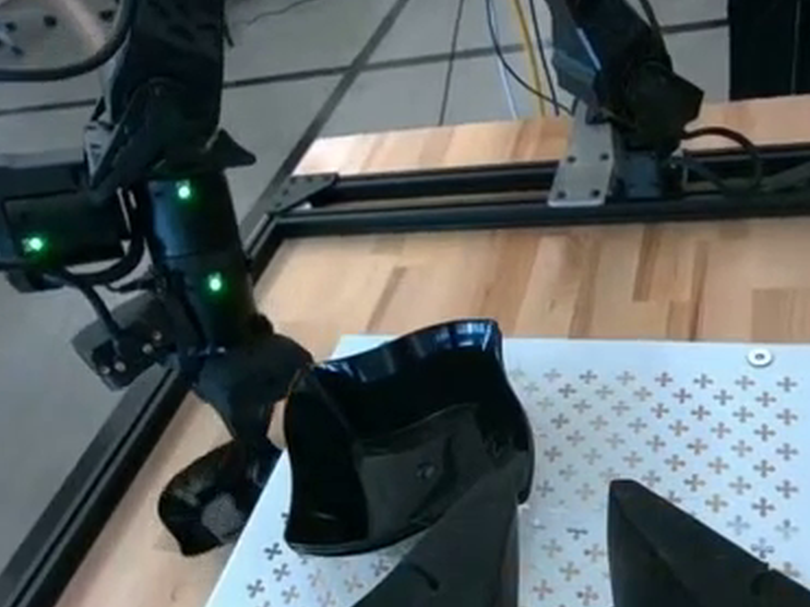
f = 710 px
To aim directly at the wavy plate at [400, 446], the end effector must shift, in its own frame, down.
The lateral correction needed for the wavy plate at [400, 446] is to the left.
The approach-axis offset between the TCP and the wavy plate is 17 centimeters.
